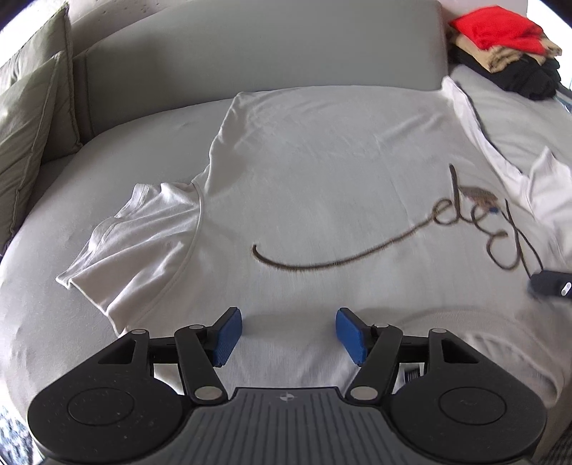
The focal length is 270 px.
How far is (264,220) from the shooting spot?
0.233 m

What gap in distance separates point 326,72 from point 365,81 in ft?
0.265

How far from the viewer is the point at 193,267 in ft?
0.676

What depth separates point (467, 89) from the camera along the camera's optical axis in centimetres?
35.8

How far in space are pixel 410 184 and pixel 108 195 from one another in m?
0.376

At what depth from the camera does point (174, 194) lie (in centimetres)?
26.1

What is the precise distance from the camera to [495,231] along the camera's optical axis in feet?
0.649

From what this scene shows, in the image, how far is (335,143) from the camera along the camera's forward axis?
1.016 ft

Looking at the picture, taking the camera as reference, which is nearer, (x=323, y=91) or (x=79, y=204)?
(x=79, y=204)

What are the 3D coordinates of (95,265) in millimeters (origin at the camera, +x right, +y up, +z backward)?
(-174, -13, -195)

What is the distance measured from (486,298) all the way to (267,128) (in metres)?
0.333

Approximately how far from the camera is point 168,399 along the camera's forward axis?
0.183 ft

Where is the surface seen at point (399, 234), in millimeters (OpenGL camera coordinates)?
(92, 14, -207)

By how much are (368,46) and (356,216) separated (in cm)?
42.1

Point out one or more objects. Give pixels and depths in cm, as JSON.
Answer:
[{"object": "white T-shirt", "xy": [315, 171], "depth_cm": 27.4}, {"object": "grey backrest", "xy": [250, 64], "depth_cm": 43.4}]

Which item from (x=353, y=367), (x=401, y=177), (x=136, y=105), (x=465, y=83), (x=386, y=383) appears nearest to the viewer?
(x=386, y=383)

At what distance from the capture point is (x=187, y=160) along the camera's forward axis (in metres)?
0.319

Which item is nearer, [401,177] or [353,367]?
[353,367]
